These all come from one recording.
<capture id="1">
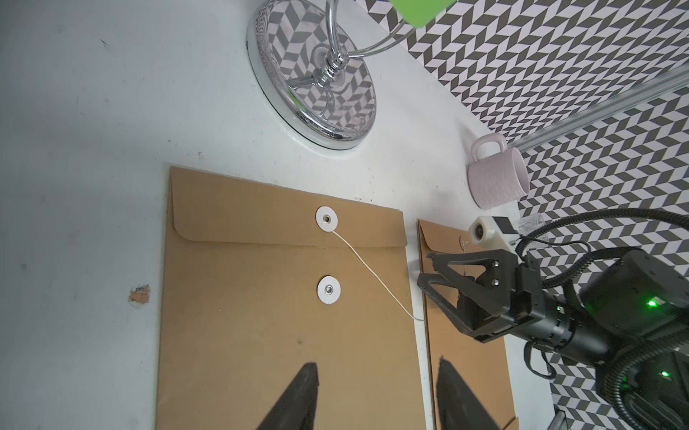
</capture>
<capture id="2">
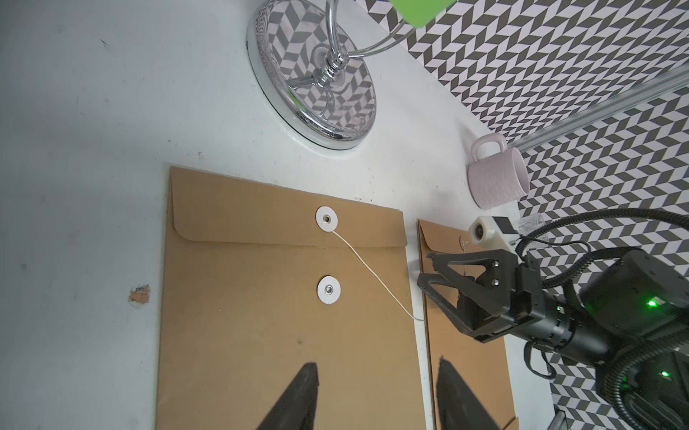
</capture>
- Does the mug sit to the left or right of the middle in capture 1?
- right
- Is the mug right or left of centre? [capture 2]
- right
